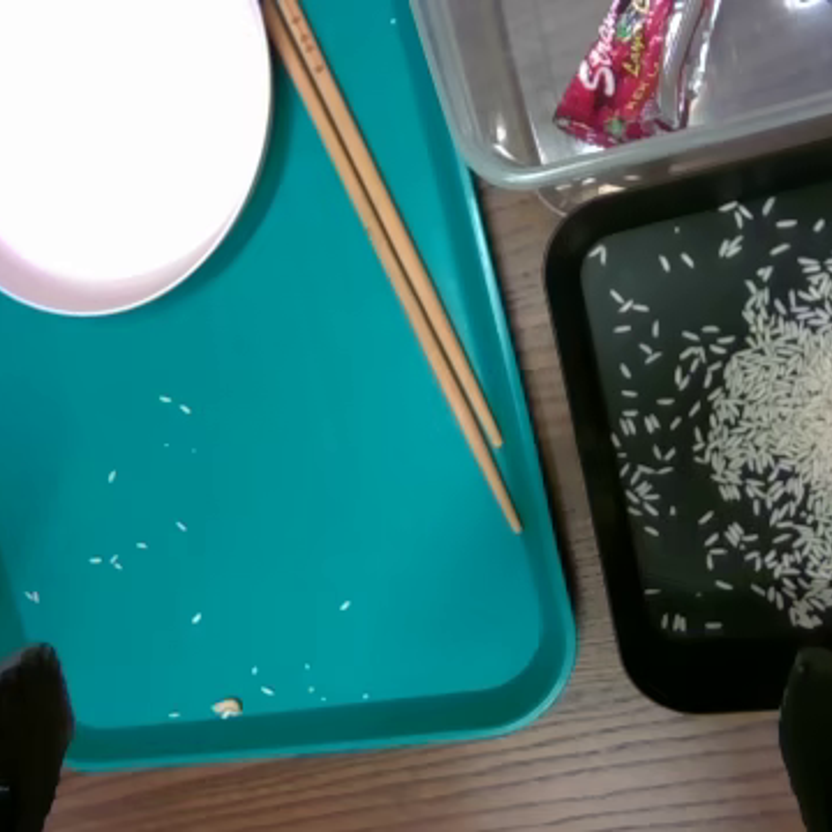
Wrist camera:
Tell me the along-axis distance from the gripper's tips to the black tray at [599, 463]. Roughly is fine.
Answer: 192 millimetres
Tell me the along-axis distance from the gripper's tips to the red wrapper at [627, 68]. Roughly is fine.
Answer: 216 millimetres
Tell me the along-axis distance from the gripper's tips to the teal tray at [287, 532]. Roughly is fine.
Answer: 216 millimetres
For the next grasp on the teal tray at [287, 532], shift left or shift right?
Answer: left
On which side, left or right, of the fingers is the black tray at [599, 463]?
Answer: right
In the robot's wrist image, does the tool tip move up or down to aim at the red wrapper at [627, 68]?
Answer: up
